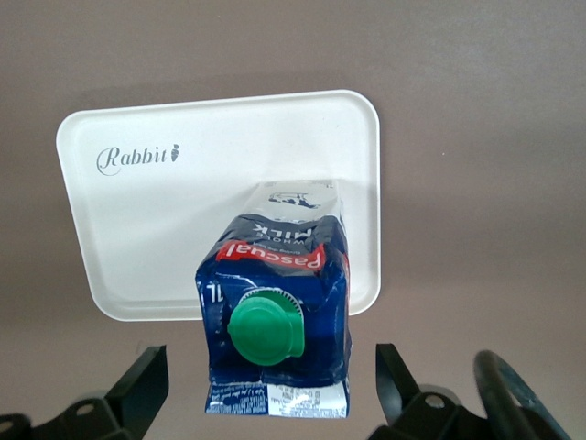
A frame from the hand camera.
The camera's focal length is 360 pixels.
**Along the viewing direction, how far away is point (187, 115)?
A: 57.2 cm
B: 99.8 cm
C: 32.8 cm
D: 18.8 cm**
C

**Answer this for the image: point (121, 64) closer to the camera than point (48, 309)?
A: No
B: Yes**
B

**What depth does the camera see point (569, 323) at?
A: 19.8 cm
B: 36.3 cm
C: 10.8 cm
D: 66.6 cm**
B

**Camera distance of point (270, 104)?
A: 32.0 cm
B: 16.7 cm**
A

**I'm wondering how far point (187, 115) is from point (381, 243).
A: 66.8 cm
B: 38.6 cm
C: 115.5 cm
D: 22.3 cm**
D

**What distance is point (381, 243) from the camera at?
A: 35.3 cm
B: 16.1 cm**
A

